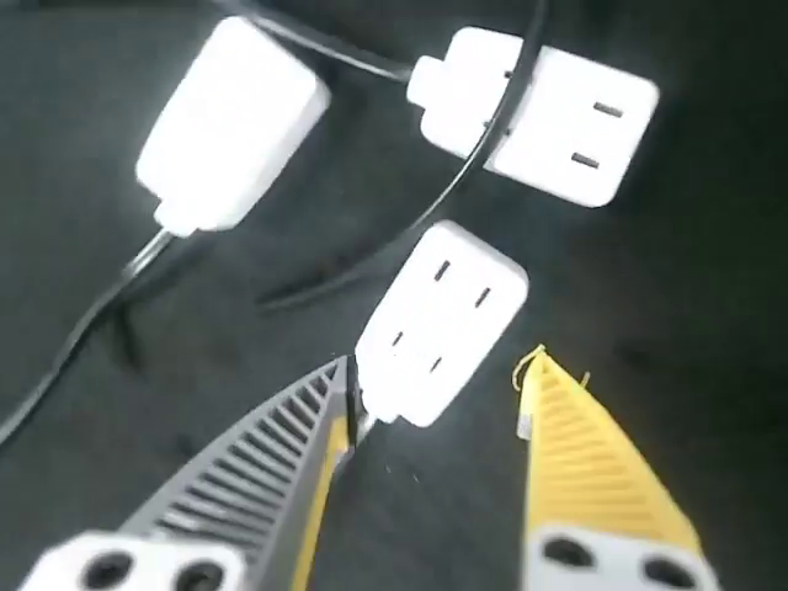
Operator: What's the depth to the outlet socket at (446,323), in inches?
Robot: 5.6 inches
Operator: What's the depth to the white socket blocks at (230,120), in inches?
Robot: 5.7 inches
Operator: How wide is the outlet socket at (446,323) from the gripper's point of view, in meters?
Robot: 0.030 meters
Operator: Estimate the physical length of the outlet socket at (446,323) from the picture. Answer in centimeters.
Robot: 5.8 centimeters
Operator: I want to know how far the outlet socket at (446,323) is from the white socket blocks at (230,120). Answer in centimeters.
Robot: 7.6 centimeters
